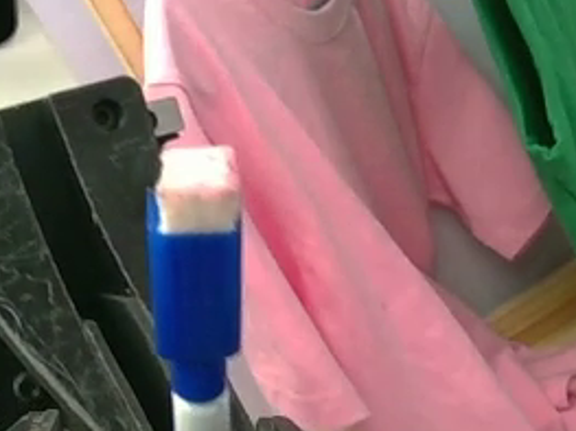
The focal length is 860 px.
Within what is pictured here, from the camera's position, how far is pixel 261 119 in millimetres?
481

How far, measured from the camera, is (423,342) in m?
0.55

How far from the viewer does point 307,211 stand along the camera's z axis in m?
0.49

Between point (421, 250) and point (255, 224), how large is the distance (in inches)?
11.66

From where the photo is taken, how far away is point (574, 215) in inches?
22.33

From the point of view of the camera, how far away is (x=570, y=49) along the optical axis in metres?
0.62

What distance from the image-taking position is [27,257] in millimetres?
176

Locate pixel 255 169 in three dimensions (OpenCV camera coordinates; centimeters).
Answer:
(-1.9, -2.4, 47.5)

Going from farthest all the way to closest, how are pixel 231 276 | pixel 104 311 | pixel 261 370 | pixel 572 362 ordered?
1. pixel 572 362
2. pixel 261 370
3. pixel 104 311
4. pixel 231 276

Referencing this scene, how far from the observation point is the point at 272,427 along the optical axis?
0.431 ft

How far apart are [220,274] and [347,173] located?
1.495 feet

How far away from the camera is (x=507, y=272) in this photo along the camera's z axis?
826 millimetres

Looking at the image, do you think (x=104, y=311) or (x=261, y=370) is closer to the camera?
(x=104, y=311)

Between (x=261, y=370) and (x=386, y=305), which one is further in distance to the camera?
(x=386, y=305)

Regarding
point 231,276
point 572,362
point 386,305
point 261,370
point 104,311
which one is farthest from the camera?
point 572,362

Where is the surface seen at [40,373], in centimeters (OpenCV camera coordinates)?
(-4.8, 3.1, 16.2)

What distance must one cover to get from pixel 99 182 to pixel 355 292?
338 millimetres

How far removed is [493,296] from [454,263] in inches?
2.25

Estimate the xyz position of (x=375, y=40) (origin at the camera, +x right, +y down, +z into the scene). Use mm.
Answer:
(63, -130, 686)

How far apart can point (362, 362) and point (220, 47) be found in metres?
0.20

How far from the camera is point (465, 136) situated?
2.453 feet

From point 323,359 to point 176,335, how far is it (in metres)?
0.33
